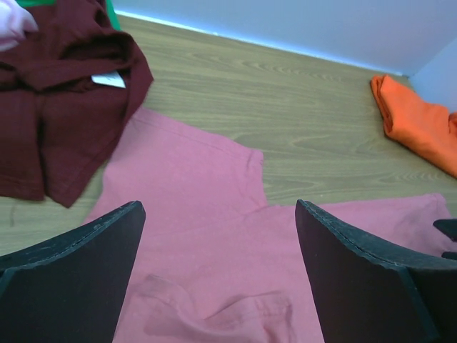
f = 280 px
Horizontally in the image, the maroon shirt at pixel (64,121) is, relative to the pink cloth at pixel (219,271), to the left.
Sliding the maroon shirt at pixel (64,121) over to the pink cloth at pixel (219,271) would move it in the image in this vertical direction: down.
